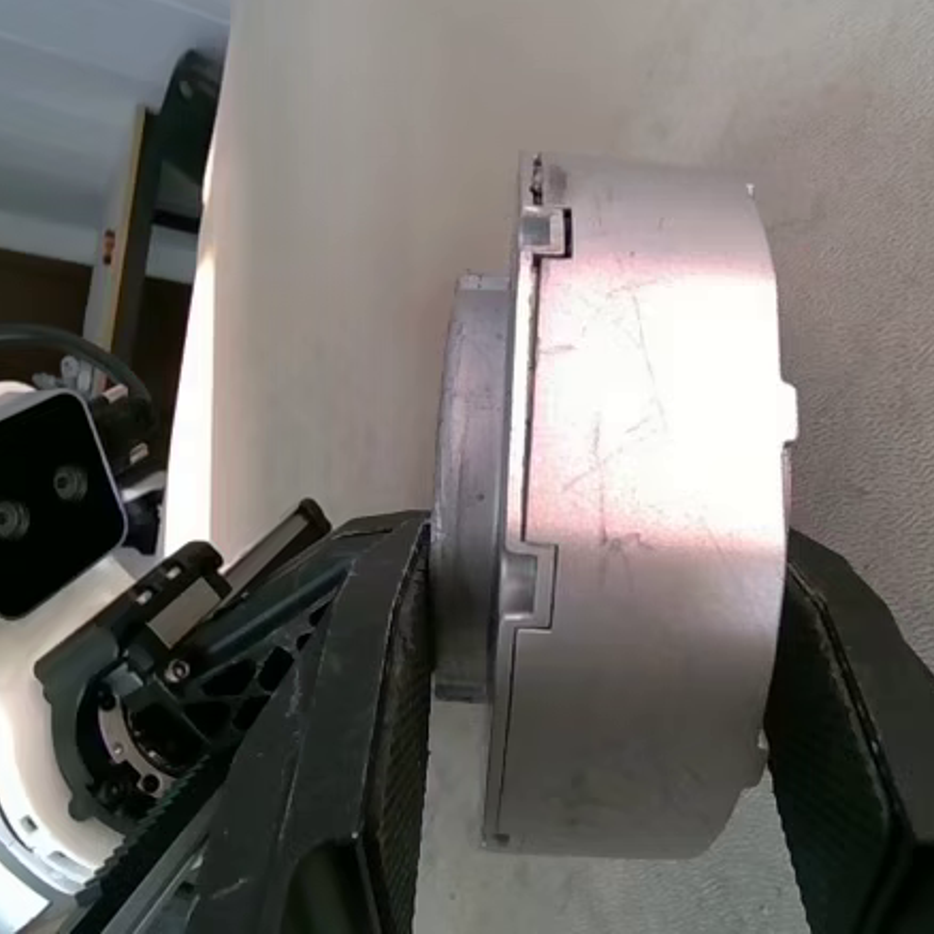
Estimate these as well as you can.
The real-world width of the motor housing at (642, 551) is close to 0.036 m.
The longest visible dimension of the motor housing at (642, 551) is 0.072 m.
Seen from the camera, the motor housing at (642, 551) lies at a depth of 0.076 m.
